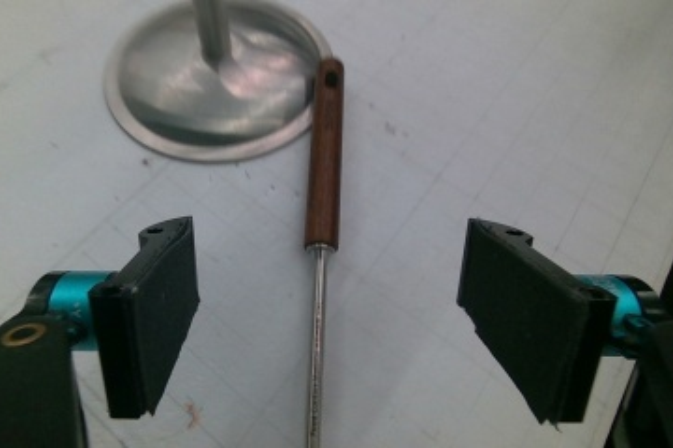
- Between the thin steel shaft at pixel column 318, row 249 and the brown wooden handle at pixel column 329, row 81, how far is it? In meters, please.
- About 0.107 m.
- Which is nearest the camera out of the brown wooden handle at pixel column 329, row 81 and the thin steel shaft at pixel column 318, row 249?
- The closer one is the thin steel shaft.
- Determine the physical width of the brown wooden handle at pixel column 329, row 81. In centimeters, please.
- About 1.6 cm across.
